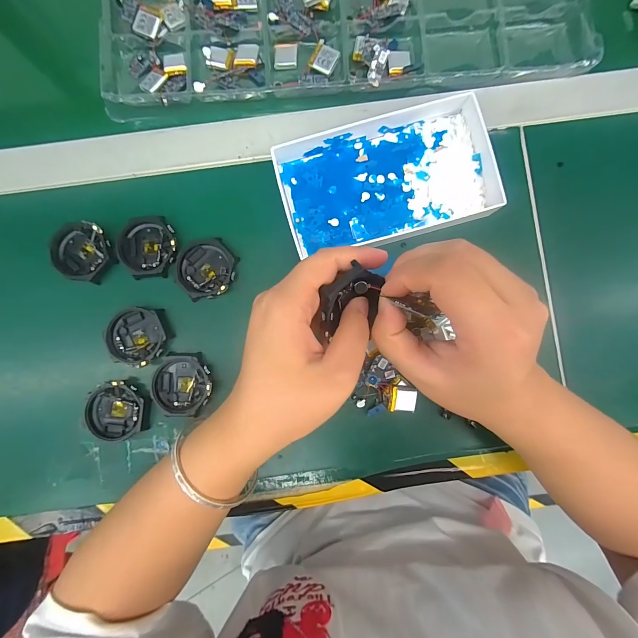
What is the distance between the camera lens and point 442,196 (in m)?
0.271

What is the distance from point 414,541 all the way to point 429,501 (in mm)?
90

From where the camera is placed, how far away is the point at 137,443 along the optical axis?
0.889 feet

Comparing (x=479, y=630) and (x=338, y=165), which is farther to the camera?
(x=338, y=165)

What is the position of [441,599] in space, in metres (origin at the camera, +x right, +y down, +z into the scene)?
(0.085, 0.196, 0.218)

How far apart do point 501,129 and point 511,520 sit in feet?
1.411

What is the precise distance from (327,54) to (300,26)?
0.040m

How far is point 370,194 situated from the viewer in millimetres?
275

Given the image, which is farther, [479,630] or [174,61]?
[174,61]

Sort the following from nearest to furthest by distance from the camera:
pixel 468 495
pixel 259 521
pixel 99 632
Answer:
pixel 99 632 < pixel 468 495 < pixel 259 521

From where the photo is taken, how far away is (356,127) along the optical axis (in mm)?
263

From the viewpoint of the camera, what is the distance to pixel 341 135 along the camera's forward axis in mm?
264

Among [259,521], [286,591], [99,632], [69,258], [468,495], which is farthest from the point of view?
[259,521]

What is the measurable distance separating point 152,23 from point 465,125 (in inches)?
11.69

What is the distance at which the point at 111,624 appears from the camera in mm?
193

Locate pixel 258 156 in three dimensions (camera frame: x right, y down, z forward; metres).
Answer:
(-0.054, -0.146, 0.282)

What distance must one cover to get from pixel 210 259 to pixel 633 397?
1.324 ft

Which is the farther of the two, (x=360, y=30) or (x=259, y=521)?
(x=259, y=521)

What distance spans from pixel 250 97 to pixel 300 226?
13.1 centimetres

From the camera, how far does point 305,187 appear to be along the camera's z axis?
276mm

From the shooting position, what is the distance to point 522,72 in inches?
11.08

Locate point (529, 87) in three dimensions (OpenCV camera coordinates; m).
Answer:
(0.190, -0.210, 0.283)

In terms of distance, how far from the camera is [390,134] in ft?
0.912
